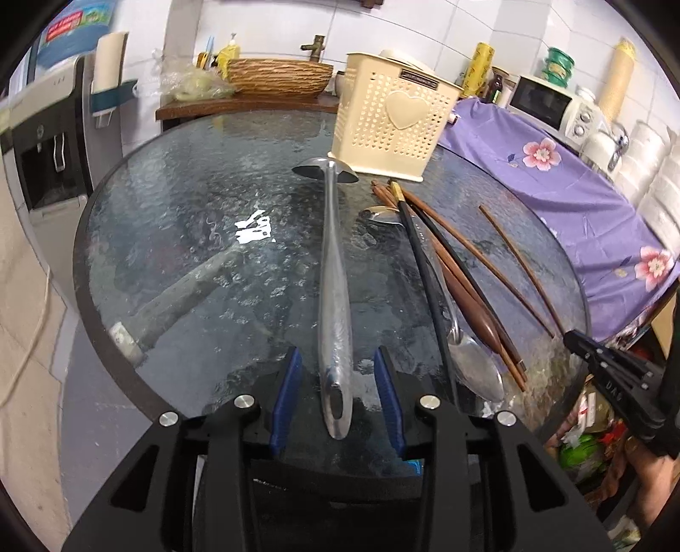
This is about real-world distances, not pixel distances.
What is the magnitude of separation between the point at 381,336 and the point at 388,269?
63mm

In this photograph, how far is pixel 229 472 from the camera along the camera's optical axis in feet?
0.15

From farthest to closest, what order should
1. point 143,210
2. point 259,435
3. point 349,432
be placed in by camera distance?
1. point 143,210
2. point 349,432
3. point 259,435

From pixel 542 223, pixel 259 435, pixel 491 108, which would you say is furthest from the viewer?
pixel 491 108

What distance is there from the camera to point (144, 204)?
0.20 m

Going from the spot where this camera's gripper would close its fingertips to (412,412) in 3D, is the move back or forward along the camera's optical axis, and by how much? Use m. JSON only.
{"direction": "back", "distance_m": 0.057}

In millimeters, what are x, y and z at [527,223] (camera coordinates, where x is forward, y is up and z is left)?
(386, 120, -355)

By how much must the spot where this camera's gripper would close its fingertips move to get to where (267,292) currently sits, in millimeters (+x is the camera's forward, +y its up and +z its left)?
(30, 31, 45)

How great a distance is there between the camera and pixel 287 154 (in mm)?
321

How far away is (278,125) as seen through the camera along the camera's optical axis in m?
0.43

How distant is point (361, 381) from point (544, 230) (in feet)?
1.67

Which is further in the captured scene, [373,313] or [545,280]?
[545,280]

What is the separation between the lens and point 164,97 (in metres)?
0.52

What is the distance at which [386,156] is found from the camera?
0.31 meters

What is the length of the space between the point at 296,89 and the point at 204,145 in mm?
553

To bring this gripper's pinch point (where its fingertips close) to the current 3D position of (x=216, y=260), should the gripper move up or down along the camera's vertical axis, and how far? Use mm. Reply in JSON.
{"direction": "up", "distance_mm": 53}

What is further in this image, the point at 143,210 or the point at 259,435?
the point at 143,210

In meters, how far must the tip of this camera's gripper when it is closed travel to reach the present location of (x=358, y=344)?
0.02

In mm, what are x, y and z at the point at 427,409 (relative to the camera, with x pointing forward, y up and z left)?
(71, -38, -27)

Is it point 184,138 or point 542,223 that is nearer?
point 184,138

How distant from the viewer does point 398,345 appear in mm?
155

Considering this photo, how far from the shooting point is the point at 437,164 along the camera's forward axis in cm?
45.4

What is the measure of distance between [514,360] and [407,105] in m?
0.29

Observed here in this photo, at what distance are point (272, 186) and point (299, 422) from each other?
0.741ft

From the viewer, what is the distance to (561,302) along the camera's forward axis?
0.24 meters

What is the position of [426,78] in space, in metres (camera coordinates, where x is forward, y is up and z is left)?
(0.221, 0.246, -0.103)

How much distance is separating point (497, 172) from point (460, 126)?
221 mm
